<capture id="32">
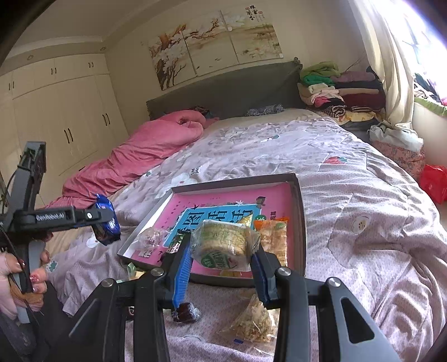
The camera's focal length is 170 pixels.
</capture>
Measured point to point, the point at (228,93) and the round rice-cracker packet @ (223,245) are 217.4 centimetres apart.
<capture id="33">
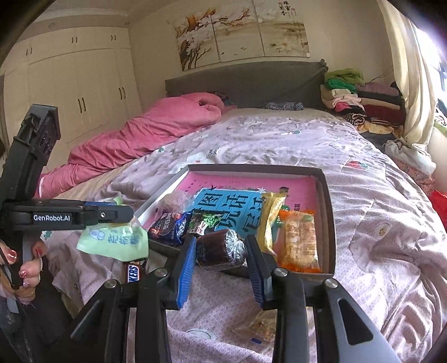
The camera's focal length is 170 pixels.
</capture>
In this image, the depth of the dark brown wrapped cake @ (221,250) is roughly 10.8 centimetres.
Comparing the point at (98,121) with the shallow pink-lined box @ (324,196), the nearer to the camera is the shallow pink-lined box @ (324,196).
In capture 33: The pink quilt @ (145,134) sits 72.4 centimetres from the camera.
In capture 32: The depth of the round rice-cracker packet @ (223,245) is 10.0 centimetres.
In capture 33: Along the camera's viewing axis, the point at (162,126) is 75.8 centimetres out.
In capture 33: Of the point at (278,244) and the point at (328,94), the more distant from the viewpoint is the point at (328,94).
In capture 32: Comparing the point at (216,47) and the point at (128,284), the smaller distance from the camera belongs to the point at (128,284).
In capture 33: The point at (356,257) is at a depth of 17.0 centimetres.
